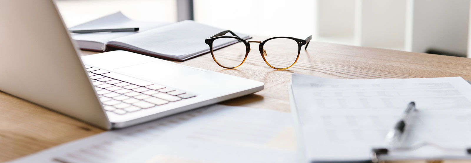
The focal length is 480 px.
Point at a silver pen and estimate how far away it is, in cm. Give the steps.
Pixel: (103, 30)
Endpoints: (70, 31), (138, 29)
Size in pixels = √((138 − 70)² + (31 − 29)²) = 68 px
Physical size ≈ 11.3 cm
Depth = focal length × physical size ÷ size in pixels = 480 × 11.3 ÷ 68 = 79.8 cm
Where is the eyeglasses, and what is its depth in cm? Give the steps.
Pixel: (267, 49)
Endpoints: (209, 48), (305, 49)
Size in pixels = √((305 − 209)² + (49 − 48)²) = 96 px
Physical size ≈ 13.4 cm
Depth = focal length × physical size ÷ size in pixels = 480 × 13.4 ÷ 96 = 67.0 cm
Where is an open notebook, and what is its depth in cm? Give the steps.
Pixel: (149, 37)
Endpoints: (71, 35), (249, 37)
Size in pixels = √((249 − 71)² + (37 − 35)²) = 178 px
Physical size ≈ 27.2 cm
Depth = focal length × physical size ÷ size in pixels = 480 × 27.2 ÷ 178 = 73.3 cm
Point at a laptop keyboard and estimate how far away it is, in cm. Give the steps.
Pixel: (131, 92)
Endpoints: (91, 83), (195, 96)
Size in pixels = √((195 − 91)² + (96 − 83)²) = 105 px
Physical size ≈ 10.6 cm
Depth = focal length × physical size ÷ size in pixels = 480 × 10.6 ÷ 105 = 48.5 cm
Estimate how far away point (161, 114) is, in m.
0.451
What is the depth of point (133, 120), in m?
0.439
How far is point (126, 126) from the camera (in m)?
0.440
